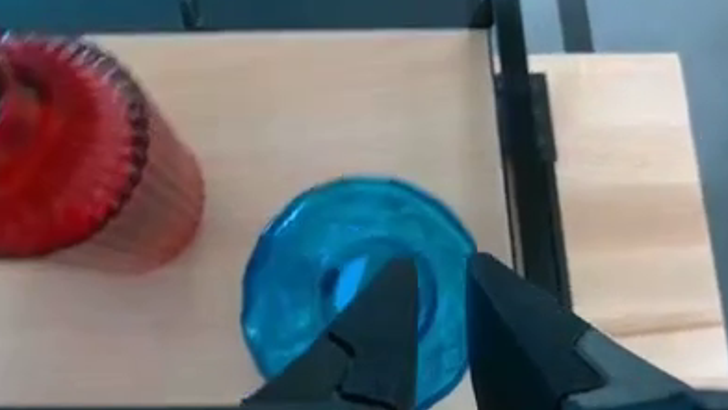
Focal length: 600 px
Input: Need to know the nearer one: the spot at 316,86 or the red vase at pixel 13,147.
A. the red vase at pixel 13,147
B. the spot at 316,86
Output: A.
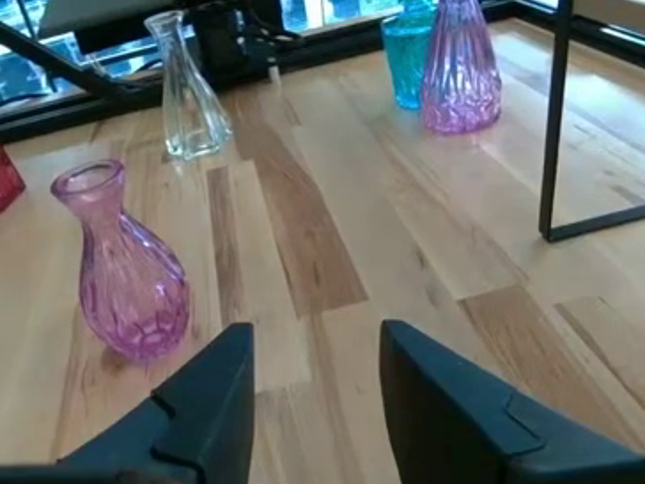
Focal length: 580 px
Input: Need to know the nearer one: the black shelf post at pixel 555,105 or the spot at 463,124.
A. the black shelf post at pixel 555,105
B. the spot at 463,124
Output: A.
